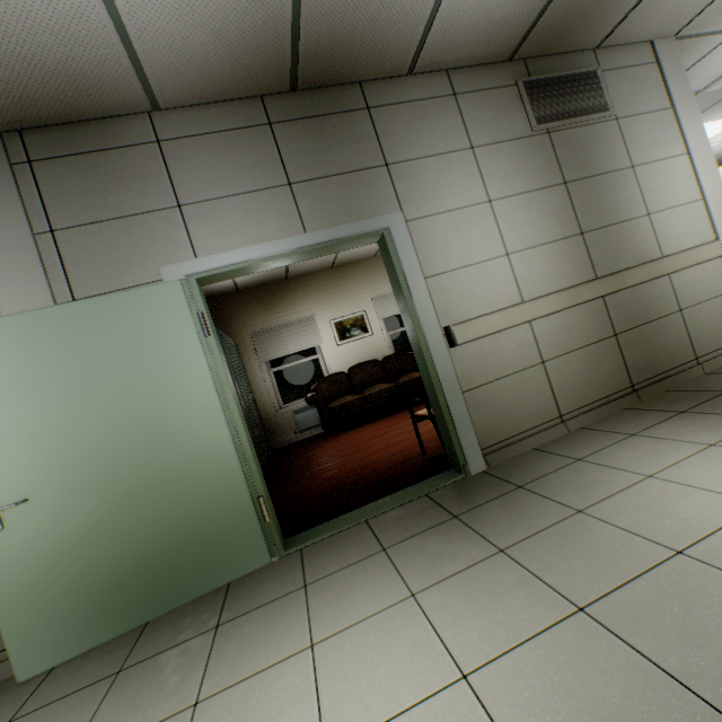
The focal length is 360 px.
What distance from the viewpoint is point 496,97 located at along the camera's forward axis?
3225 mm

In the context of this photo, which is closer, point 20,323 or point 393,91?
point 20,323

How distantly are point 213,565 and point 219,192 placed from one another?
2586mm

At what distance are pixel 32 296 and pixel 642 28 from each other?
18.4ft

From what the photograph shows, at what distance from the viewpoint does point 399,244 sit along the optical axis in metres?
2.90

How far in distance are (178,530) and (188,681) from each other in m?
0.86

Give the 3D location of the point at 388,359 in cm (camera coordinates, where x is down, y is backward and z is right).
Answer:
(-4, -757, 58)

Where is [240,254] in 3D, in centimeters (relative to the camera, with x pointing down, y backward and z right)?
(-78, -263, -87)

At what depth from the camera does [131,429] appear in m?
2.28

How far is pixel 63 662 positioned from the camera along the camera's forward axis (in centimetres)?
212

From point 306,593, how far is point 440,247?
263cm

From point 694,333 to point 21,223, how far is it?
18.3ft

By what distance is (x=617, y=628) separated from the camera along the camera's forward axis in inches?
48.0

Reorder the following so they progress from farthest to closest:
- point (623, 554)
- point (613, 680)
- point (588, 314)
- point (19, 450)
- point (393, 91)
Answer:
point (588, 314)
point (393, 91)
point (19, 450)
point (623, 554)
point (613, 680)

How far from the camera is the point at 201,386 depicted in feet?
7.96

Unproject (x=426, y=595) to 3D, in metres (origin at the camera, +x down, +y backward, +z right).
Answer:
(1.09, -1.68, 0.31)

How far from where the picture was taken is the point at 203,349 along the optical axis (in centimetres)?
250

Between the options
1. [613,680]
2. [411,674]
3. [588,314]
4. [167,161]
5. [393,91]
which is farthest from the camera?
[588,314]

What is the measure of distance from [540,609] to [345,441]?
4536 mm

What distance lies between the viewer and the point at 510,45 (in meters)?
3.07

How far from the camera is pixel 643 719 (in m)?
0.95

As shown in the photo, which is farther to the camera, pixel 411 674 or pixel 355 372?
pixel 355 372

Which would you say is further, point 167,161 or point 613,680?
point 167,161
